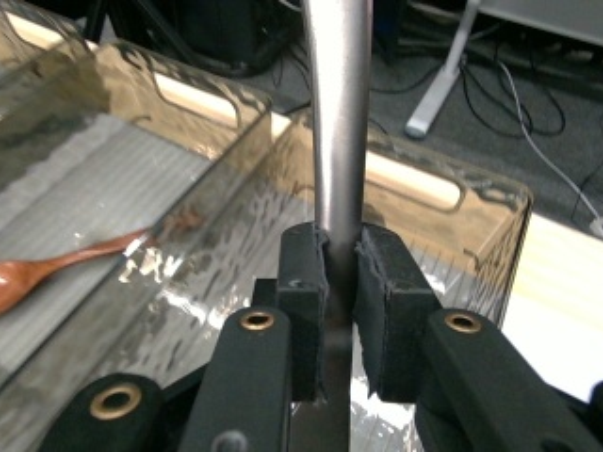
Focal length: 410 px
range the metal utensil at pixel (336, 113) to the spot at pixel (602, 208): 53.8 inches
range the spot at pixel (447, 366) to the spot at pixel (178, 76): 11.9 inches
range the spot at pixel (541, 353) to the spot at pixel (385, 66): 57.3 inches
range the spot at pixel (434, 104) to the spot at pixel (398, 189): 47.1 inches
